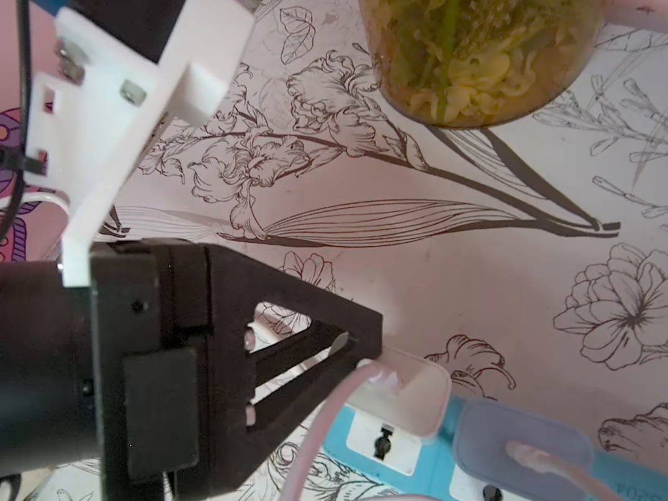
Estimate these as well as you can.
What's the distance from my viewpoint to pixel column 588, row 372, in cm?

Approximately 23 centimeters.

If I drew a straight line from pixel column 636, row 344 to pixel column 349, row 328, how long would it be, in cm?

17 centimeters or so.

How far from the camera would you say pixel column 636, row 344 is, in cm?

23 centimeters, roughly.

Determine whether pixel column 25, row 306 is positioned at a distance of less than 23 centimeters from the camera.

Yes.

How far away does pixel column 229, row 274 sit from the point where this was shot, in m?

Maybe 0.11 meters.

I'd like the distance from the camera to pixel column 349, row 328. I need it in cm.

About 15 centimeters from the camera.

